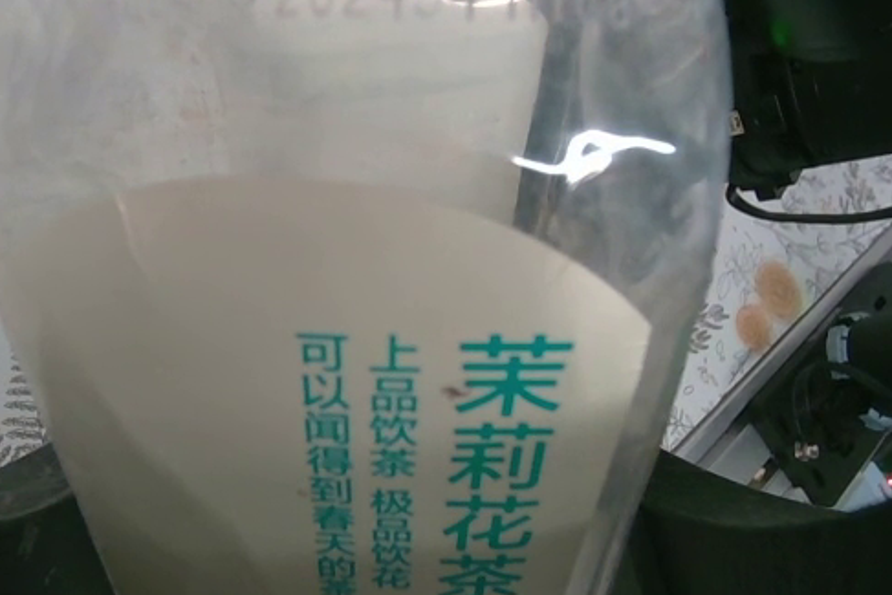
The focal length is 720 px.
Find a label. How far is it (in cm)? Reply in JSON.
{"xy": [337, 403], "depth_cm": 6.3}
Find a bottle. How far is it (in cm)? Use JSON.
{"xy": [345, 138], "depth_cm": 5.7}
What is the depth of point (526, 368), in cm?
6.2
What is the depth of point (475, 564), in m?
0.073
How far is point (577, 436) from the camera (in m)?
0.066
